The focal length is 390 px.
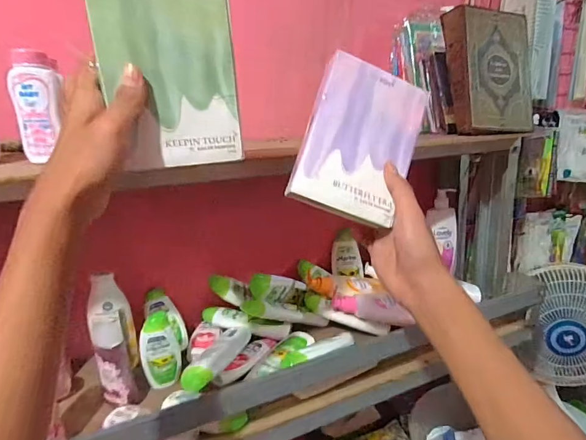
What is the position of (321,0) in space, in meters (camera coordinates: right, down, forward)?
(0.060, -0.437, 0.800)

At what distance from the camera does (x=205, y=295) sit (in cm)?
87.5

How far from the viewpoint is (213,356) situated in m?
0.610

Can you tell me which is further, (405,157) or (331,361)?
(331,361)

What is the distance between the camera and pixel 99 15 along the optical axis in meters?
0.325

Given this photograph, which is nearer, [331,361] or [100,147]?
[100,147]

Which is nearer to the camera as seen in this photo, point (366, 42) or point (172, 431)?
point (172, 431)

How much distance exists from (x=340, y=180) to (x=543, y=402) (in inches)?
10.03

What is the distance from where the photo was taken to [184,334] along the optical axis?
725 mm

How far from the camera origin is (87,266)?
775 millimetres

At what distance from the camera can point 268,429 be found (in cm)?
56.1

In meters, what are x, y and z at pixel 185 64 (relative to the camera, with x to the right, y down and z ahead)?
(-0.090, -0.133, 0.354)

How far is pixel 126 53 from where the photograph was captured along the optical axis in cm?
33.8

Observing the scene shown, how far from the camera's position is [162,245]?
0.846 meters

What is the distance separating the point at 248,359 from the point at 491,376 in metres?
0.440

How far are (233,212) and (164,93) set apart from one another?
1.765 feet

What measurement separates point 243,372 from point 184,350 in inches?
4.95

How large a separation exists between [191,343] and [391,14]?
757mm

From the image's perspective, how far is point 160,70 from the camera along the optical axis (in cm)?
34.7

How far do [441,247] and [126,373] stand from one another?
2.080 feet

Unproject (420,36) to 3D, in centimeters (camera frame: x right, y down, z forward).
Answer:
(26.4, -37.5, 79.6)

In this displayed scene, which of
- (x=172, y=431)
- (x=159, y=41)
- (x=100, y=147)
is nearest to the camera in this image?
(x=100, y=147)

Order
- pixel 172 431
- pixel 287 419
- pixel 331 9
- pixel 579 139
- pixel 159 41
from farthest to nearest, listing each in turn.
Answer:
pixel 579 139 > pixel 331 9 > pixel 287 419 > pixel 172 431 > pixel 159 41
